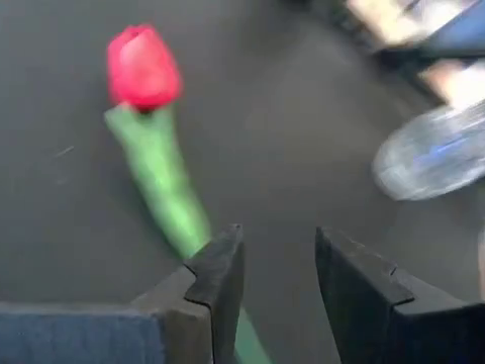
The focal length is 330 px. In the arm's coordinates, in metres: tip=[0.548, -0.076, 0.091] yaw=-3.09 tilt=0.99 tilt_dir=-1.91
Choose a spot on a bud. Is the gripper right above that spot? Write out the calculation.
Bud: pixel (139, 66)
Where the gripper would land: (190, 294)
Offset right in the picture ≈ -0.054 m
Offset up in the picture ≈ 0.118 m
Picture right, in the arm's axes = (cos(yaw), sin(yaw)) = (cos(-3.09), sin(-3.09)) = (-0.999, -0.052)
Picture up, in the arm's axes = (-sin(yaw), cos(yaw)) = (0.052, -0.999)
Move = offset right * picture right + offset up * picture up = -0.054 * (-0.999, -0.052) + 0.118 * (0.052, -0.999) = (0.060, -0.115) m
New position = tip + move = (0.548, -0.076) + (0.060, -0.115) = (0.608, -0.191) m
Length of the move = sqrt(0.060^2 + (-0.115)^2) = 0.130 m
Lined up (within 0.02 m)? 0.130 >= 0.02, so no
